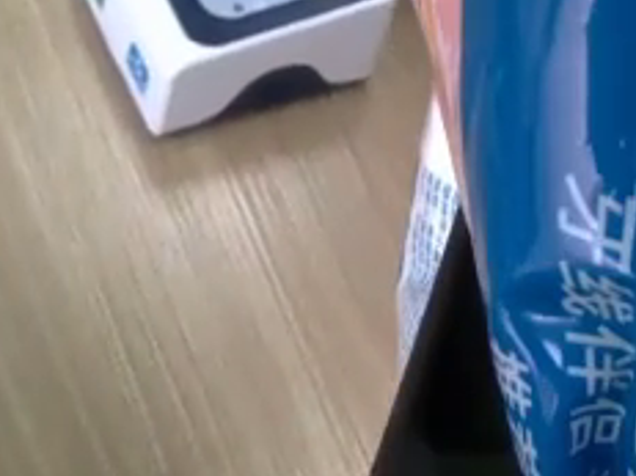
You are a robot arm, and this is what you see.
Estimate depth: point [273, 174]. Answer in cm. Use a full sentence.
The range from the camera to point [273, 174] is 41.7 centimeters.

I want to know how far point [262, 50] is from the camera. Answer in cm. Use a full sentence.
Along the camera's viewing axis, point [262, 50] is 38.2 centimeters out.

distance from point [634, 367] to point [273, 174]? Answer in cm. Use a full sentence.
Measured in 3D, the distance from point [634, 367] to point [273, 174] is 36.3 centimeters.

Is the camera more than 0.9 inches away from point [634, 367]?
Yes.

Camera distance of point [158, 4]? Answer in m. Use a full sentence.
Point [158, 4] is at a depth of 0.374 meters.

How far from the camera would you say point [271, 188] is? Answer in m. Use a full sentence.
The depth of point [271, 188] is 0.415 meters.

